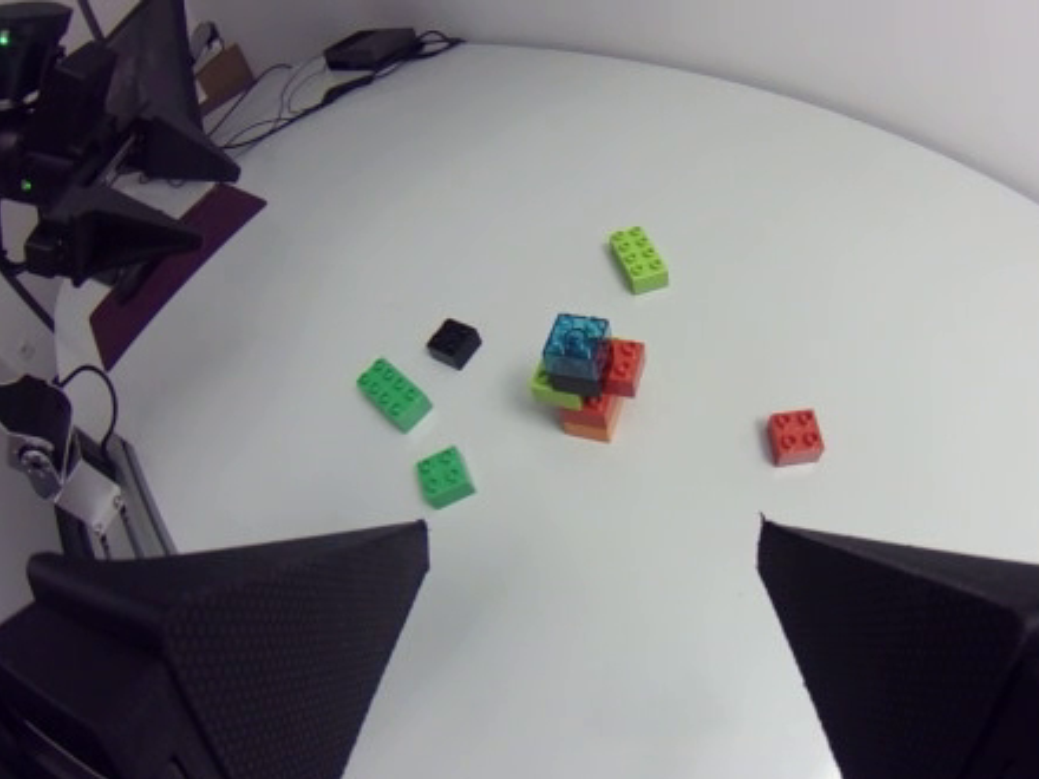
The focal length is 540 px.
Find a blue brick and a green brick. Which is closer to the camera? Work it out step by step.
Blue brick: at (582, 331), depth ≈ 30.4 cm
Green brick: at (388, 388), depth ≈ 39.7 cm
Comparison: 30.4 < 39.7
Closer: blue brick
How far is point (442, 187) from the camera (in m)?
0.576
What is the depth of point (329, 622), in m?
0.069
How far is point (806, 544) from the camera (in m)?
0.090
